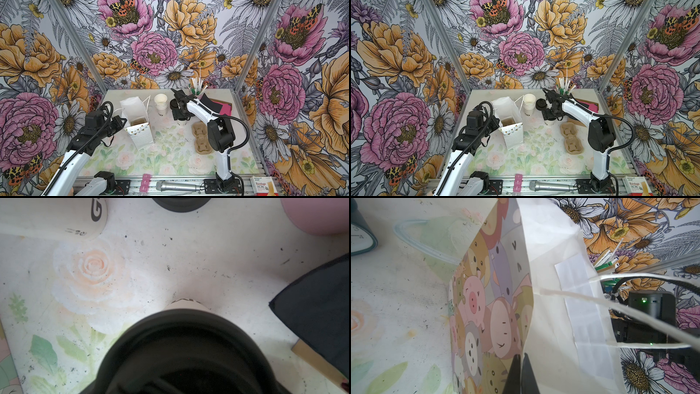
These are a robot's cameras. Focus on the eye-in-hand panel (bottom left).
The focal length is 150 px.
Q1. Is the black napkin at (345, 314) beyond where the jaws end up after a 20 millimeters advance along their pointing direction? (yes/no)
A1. yes

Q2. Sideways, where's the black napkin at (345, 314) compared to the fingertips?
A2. The horizontal offset in the image from the tool tip to the black napkin at (345, 314) is 5 inches to the right.

